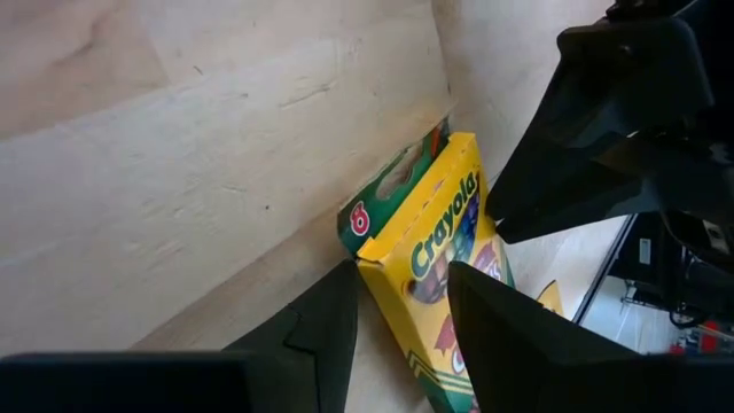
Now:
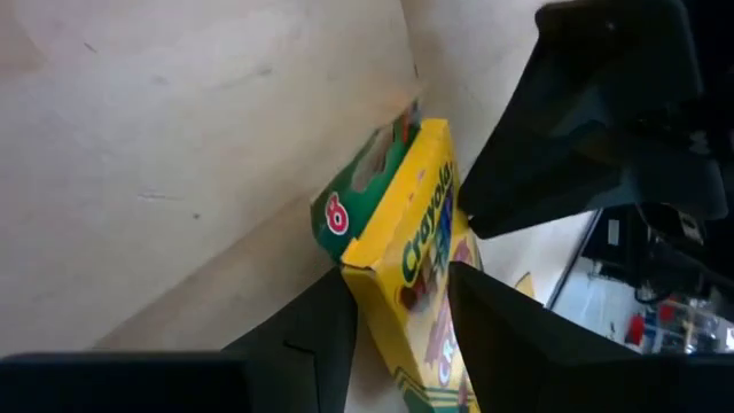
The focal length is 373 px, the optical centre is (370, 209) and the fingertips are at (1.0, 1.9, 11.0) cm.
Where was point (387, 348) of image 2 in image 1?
[399, 332]
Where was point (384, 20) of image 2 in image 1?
[423, 44]
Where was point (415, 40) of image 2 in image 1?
[449, 62]
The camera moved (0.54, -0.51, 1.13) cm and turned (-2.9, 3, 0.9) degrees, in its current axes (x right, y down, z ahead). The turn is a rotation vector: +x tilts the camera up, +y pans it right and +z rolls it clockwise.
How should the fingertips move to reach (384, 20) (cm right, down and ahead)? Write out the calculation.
Same point in image 1: (423, 44)
Lens distortion: small, but the parallax is too slight for a reliable depth
Depth by eye ≈ 9.6 cm
Right of the camera = (x − centre x) × depth / focal length = (384 − 370) × 9.6 / 373 = 0.4 cm
Down from the camera = (y − centre y) × depth / focal length = (20 − 209) × 9.6 / 373 = -4.9 cm
From the fingertips = (right, down, depth) − fingertips = (0.4, -4.9, 9.6) − (1.0, 1.9, 11.0) = (-0.6, -6.8, -1.4) cm
Between the fingers? no
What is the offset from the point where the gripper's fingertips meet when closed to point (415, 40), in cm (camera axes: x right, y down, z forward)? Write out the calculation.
Same point in image 1: (449, 62)
Lens distortion: small
Without the rotation = (449, 62) rotated by (2.9, -3, -0.9) degrees = (428, 40)
Shift in x = 428 − 415 = 13 px
Pixels from centre = 428 − 370 = 58 px
Depth = (focal length × move right − pixels from centre × move ahead) / shift = (373 × 0.54 − 58 × 1.13) / 13 = (201.42 − 65.54) / 13 = 135.88 / 13 = 10.5 cm
Right of the camera = (x − centre x) × depth / focal length = (415 − 370) × 10.5 / 373 = 1.3 cm
Down from the camera = (y − centre y) × depth / focal length = (40 − 209) × 10.5 / 373 = -4.8 cm
From the fingertips = (right, down, depth) − fingertips = (1.3, -4.8, 10.5) − (1.0, 1.9, 11.0) = (0.3, -6.7, -0.5) cm
Between the fingers? no
